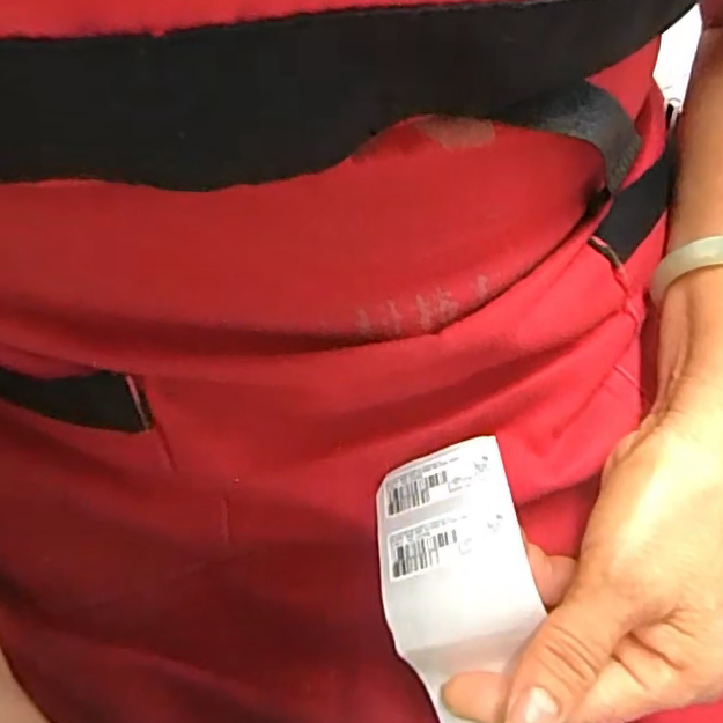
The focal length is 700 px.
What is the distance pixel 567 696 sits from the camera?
0.217 m

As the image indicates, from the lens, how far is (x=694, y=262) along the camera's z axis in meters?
0.265

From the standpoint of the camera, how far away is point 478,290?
0.257m

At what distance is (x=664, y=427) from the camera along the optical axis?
0.788ft

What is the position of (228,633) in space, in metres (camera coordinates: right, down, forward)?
(-0.059, 0.126, 0.347)

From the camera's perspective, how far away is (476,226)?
0.243 meters

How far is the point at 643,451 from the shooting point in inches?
9.17

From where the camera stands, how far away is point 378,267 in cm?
23.7

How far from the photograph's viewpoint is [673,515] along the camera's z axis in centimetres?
21.9

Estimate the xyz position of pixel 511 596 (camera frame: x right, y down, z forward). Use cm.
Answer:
(5.1, 7.6, 23.2)

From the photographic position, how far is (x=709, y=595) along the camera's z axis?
21.7 centimetres

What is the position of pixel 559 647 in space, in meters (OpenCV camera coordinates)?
(0.063, 0.088, 0.219)

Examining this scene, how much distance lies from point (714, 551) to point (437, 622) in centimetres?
9.3

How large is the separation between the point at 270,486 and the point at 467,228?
0.125 meters
